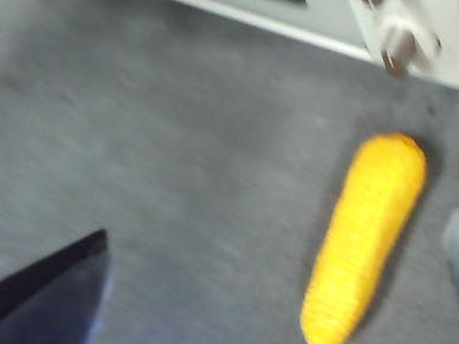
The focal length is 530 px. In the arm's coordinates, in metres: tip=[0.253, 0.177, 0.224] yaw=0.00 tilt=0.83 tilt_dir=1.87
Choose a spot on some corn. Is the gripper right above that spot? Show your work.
Corn: pixel (385, 179)
Going straight down, the gripper lands at: (387, 321)
Gap right in the image ≈ 0.010 m
Gap up in the image ≈ 0.074 m
Image right, in the arm's axes = (cos(yaw), sin(yaw)) = (cos(0.00), sin(0.00)) = (1.000, 0.000)
Image up, in the arm's axes = (-sin(yaw), cos(yaw)) = (0.000, 1.000)
Move = gap right × image right + gap up × image up = 0.010 × (1.000, 0.000) + 0.074 × (0.000, 1.000) = (0.010, 0.074) m
Target = tip + move = (0.253, 0.177) + (0.010, 0.074) = (0.263, 0.251) m
Length of the move = √(0.010² + 0.074²) = 0.075 m
Lined up (within 0.02 m)? 0.075 ≥ 0.02, so no
